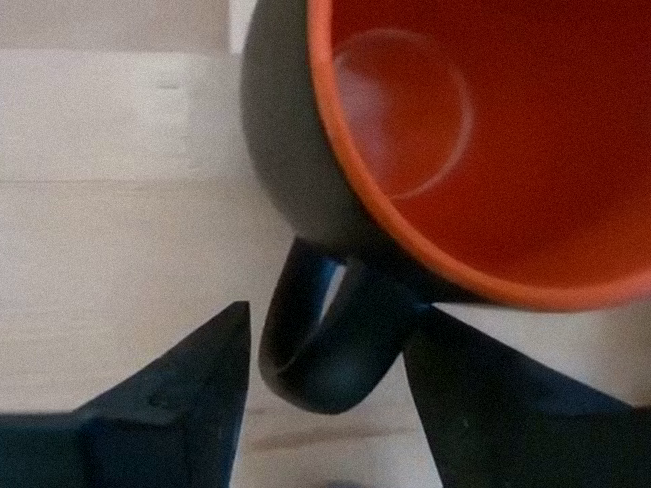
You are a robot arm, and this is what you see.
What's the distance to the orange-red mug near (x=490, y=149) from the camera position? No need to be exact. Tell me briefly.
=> About 0.13 m.
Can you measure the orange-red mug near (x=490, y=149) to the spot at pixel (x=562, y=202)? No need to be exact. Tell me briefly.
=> ~0.03 m
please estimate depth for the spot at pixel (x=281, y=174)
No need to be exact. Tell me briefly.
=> Looks like 0.08 m.
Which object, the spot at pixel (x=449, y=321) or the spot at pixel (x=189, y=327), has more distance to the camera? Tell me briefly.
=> The spot at pixel (x=189, y=327) lies farther out.
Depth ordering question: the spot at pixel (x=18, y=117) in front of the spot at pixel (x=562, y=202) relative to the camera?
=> No
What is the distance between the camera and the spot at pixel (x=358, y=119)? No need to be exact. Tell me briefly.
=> Around 0.13 m.
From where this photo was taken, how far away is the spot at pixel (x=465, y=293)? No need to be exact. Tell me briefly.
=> Roughly 0.07 m from the viewpoint.
